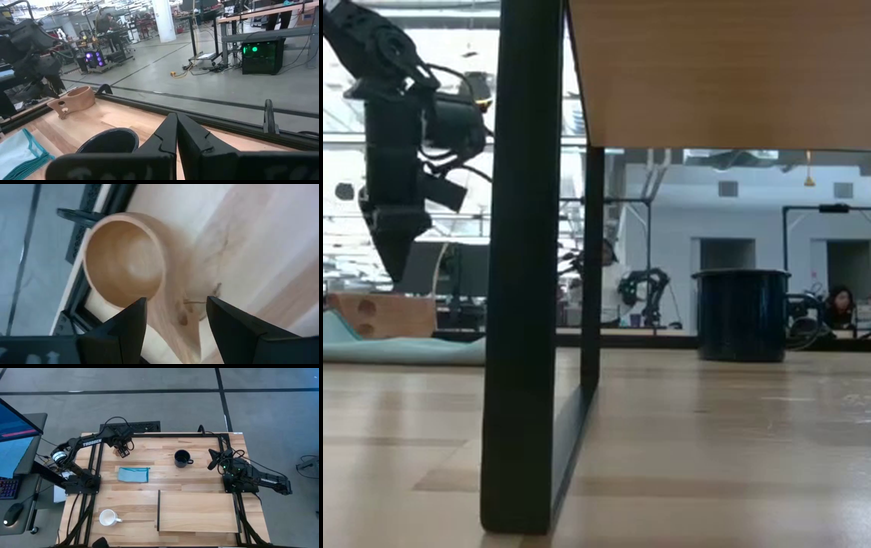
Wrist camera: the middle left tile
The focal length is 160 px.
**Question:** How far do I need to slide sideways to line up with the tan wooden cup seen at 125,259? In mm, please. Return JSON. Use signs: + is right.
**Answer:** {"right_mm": -55}

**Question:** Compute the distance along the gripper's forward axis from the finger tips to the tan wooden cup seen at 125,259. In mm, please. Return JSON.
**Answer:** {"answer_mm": 101}

